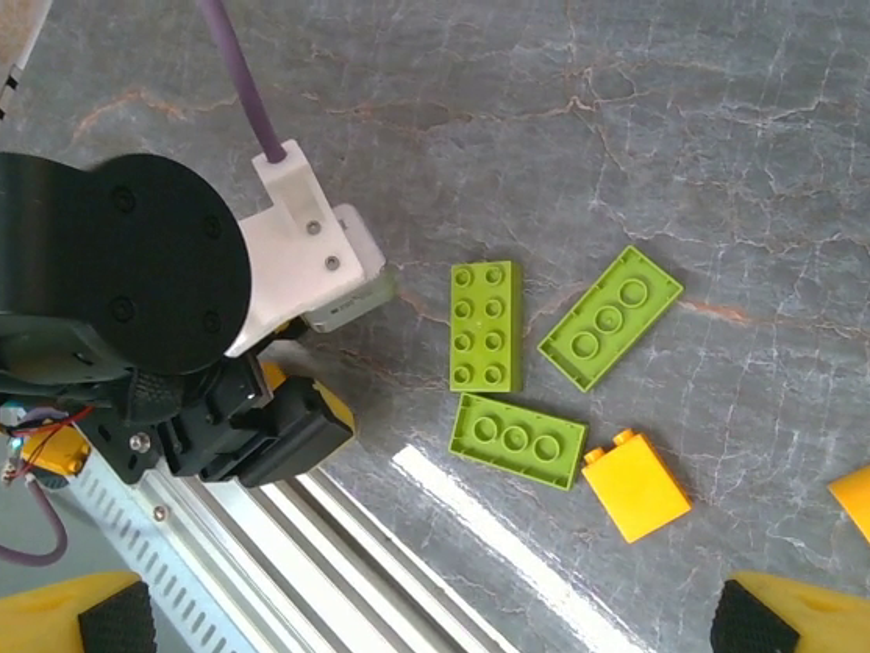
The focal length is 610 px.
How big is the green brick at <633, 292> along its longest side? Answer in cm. 6.4 centimetres end to end.
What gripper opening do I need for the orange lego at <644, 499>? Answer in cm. My estimate is 3.1 centimetres.
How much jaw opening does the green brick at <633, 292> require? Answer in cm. 3.2 centimetres wide.
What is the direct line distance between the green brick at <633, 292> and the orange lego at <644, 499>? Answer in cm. Approximately 9.3 centimetres.
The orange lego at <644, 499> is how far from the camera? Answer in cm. Estimated at 26.7 centimetres.
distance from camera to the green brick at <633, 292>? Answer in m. About 0.280 metres.
